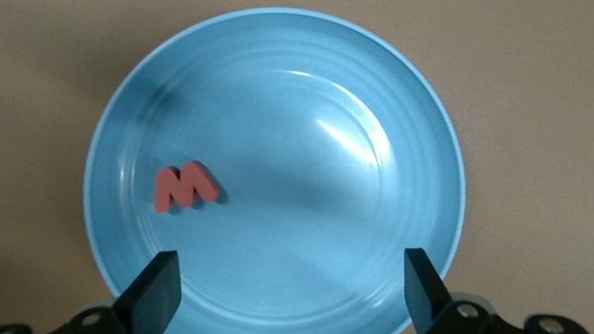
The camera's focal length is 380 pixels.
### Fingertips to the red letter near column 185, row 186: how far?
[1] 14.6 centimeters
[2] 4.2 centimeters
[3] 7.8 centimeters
[3] 7.8 centimeters

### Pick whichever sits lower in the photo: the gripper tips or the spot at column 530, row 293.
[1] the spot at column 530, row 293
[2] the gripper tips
[1] the spot at column 530, row 293

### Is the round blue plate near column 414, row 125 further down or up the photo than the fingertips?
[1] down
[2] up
[2] up

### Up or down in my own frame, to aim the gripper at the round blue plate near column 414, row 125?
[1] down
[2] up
[2] up

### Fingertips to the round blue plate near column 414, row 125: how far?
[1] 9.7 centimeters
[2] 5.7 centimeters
[1] 9.7 centimeters

